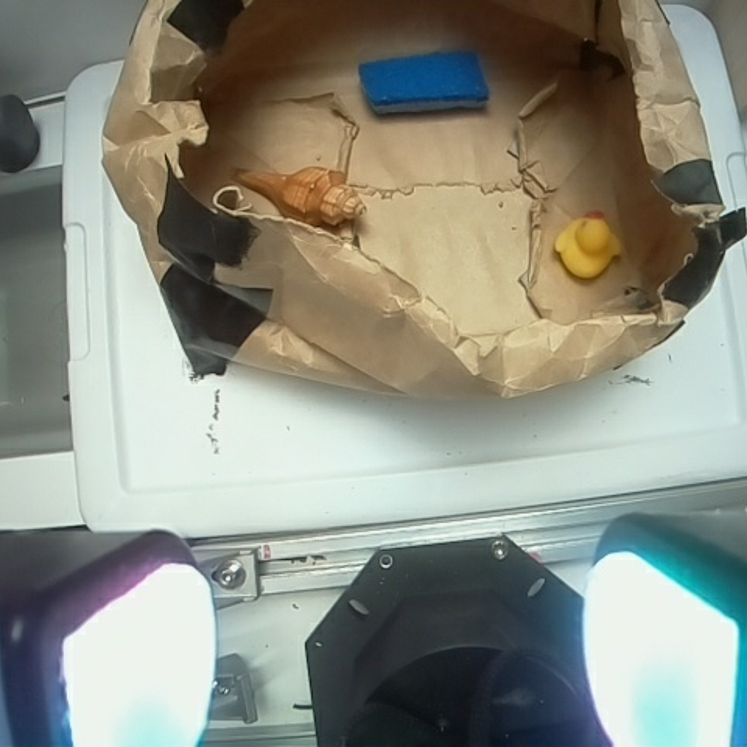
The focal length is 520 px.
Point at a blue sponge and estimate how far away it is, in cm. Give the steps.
Position in the image: (425, 81)
Endpoints: (363, 87), (484, 78)
Size in the image = √((484 − 363)² + (87 − 78)²) = 121 px
Actual size ≈ 6.9 cm
Depth = focal length × actual size ÷ size in the image = 520 × 6.9 ÷ 121 = 29.7 cm
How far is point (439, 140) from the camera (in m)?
0.30
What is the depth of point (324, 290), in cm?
18.2
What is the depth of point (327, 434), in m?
0.28
